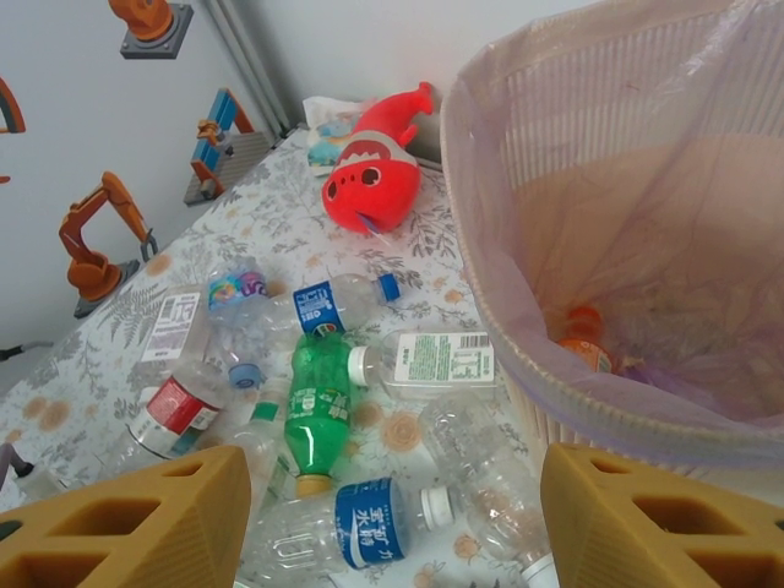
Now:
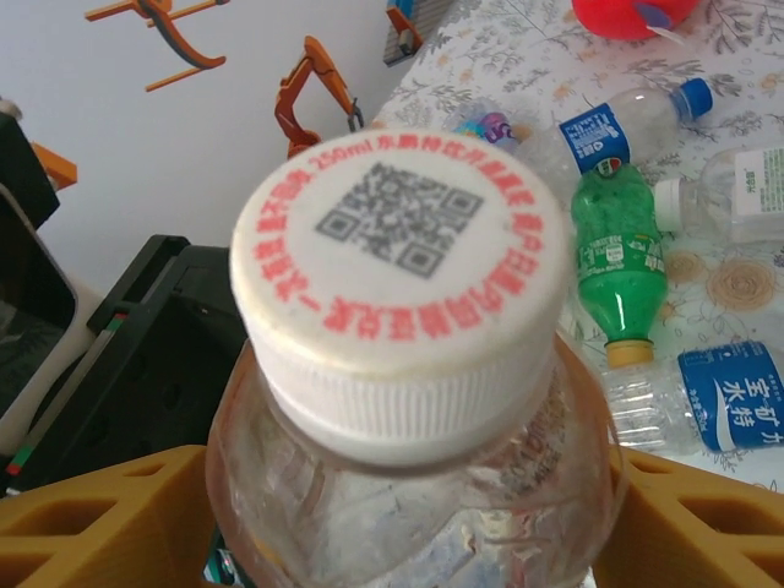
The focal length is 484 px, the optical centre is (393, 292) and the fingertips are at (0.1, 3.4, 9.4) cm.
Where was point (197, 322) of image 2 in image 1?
out of view
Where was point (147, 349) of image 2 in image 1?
out of view
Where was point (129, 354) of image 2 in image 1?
out of view
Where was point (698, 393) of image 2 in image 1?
[341, 520]
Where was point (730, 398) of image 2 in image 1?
[360, 523]
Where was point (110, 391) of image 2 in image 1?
out of view
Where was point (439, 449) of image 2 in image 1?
out of view
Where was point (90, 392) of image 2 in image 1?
out of view
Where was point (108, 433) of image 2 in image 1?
out of view
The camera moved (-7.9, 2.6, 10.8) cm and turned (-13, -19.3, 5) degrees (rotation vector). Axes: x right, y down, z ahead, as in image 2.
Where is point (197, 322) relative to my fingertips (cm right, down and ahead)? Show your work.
In image 1: out of view, so can't triangulate
Estimated depth ≈ 13.2 cm
Right of the camera = (x - centre x) * depth / focal length = (197 - 393) * 13.2 / 484 = -5.3 cm
Down from the camera = (y - centre y) * depth / focal length = (322 - 292) * 13.2 / 484 = 0.8 cm
From the fingertips = (right, down, depth) - fingertips = (-5.3, 0.8, 13.2) - (0.1, 3.4, 9.4) = (-5.4, -2.6, 3.8) cm
Between the fingers? no
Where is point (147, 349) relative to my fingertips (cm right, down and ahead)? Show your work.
In image 1: out of view, so can't triangulate
Estimated depth ≈ 11.9 cm
Right of the camera = (x - centre x) * depth / focal length = (147 - 393) * 11.9 / 484 = -6.0 cm
Down from the camera = (y - centre y) * depth / focal length = (349 - 292) * 11.9 / 484 = 1.4 cm
From the fingertips = (right, down, depth) - fingertips = (-6.0, 1.4, 11.9) - (0.1, 3.4, 9.4) = (-6.1, -2.0, 2.5) cm
Between the fingers? no
